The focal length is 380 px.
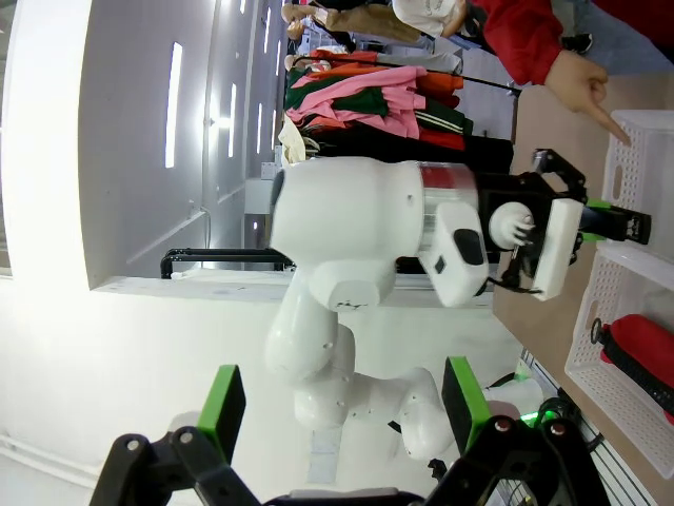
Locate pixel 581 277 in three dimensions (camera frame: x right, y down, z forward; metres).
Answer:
(0.437, 0.032, 0.601)

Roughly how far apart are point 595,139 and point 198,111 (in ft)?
11.050

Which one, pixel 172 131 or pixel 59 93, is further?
pixel 172 131

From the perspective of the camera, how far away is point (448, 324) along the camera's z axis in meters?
1.527

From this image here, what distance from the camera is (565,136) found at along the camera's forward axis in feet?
2.067

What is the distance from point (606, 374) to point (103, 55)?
2.298m

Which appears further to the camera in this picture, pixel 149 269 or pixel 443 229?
pixel 149 269

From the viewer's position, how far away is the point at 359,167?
305 mm

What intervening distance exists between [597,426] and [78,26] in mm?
2270

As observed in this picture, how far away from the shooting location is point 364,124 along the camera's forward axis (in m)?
1.689

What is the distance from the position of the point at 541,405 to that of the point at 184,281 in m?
1.601

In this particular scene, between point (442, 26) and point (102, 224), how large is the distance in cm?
219.5

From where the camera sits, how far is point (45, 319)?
1.595m

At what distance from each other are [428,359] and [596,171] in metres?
1.195

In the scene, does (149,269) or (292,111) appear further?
(149,269)

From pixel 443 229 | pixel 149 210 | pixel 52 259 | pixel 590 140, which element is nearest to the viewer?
pixel 443 229

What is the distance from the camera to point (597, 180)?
553 mm

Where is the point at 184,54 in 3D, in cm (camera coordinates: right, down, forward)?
(-128.4, -168.6, 264.0)

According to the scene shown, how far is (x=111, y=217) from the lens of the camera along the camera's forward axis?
1862 mm

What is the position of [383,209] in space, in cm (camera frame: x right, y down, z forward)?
(3.4, -4.0, 30.0)

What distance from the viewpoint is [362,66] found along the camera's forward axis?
1663 millimetres

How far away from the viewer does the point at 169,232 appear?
108.21 inches

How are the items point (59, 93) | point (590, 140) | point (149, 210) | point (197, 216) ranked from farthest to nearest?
point (197, 216) > point (149, 210) > point (59, 93) > point (590, 140)
